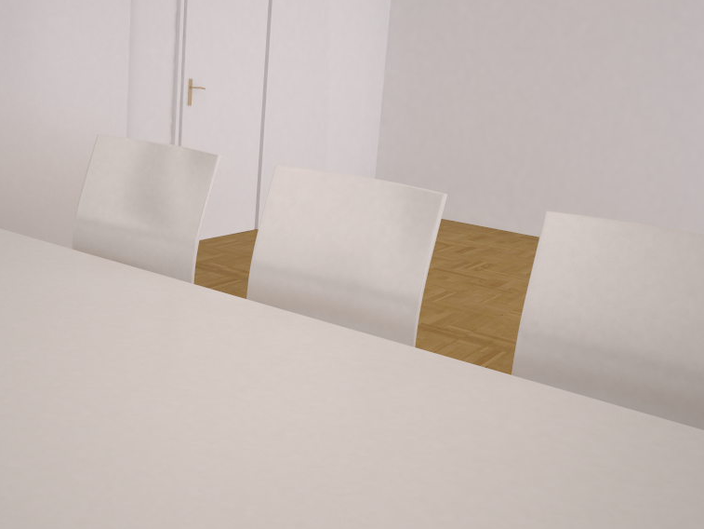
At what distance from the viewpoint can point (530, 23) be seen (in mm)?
6064

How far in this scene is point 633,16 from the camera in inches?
223

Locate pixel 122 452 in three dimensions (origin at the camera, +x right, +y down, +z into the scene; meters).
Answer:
(-0.27, 0.22, 0.98)

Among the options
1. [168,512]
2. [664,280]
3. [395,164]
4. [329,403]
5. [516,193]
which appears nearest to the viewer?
[168,512]

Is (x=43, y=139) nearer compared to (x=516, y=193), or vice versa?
(x=43, y=139)

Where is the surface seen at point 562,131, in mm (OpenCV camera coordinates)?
(1554, -981, 6076)

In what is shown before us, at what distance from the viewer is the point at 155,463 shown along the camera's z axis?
97cm

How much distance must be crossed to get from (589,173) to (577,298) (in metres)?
4.61

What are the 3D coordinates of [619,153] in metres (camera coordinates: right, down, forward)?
(1.91, -0.79, 5.88)

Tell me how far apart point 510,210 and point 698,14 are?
190 centimetres

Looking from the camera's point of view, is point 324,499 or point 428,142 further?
point 428,142

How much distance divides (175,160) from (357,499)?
1.53 meters

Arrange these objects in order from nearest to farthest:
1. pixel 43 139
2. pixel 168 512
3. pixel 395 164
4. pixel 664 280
pixel 168 512 < pixel 664 280 < pixel 43 139 < pixel 395 164

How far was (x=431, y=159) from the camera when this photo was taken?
6.69m

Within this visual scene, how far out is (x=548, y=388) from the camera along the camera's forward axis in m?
1.30

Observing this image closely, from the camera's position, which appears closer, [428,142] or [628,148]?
[628,148]

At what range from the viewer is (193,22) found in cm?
481

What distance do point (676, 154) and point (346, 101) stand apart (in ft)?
8.02

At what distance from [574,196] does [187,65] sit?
2992 mm

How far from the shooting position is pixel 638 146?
19.0 ft

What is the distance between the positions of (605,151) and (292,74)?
7.59 feet

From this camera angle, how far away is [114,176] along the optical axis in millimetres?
2347

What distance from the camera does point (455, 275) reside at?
493cm
